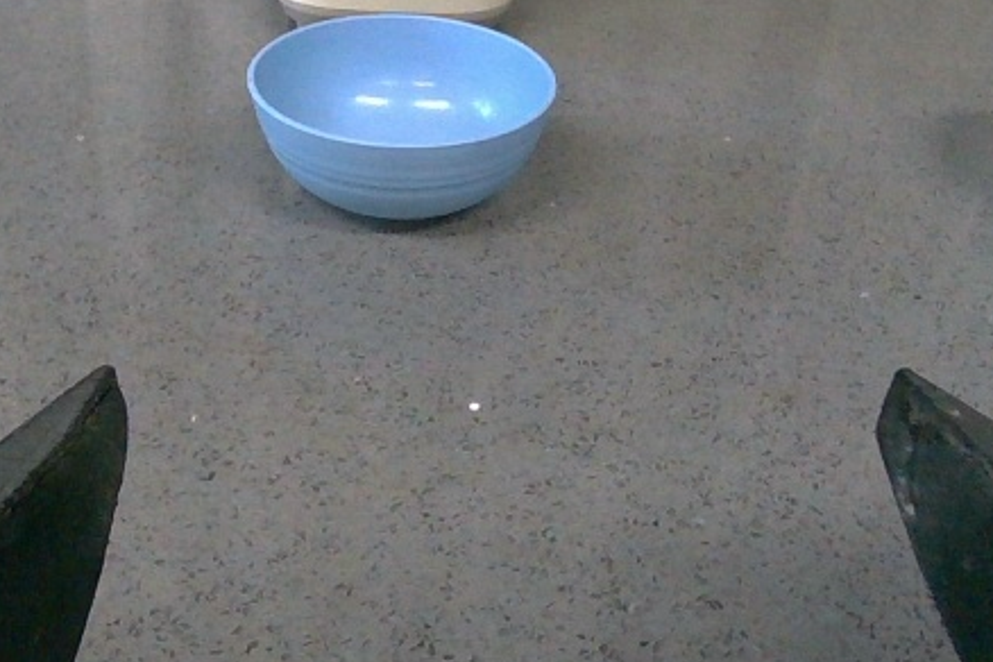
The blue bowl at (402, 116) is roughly 12 cm across.
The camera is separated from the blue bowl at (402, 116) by 46 cm.
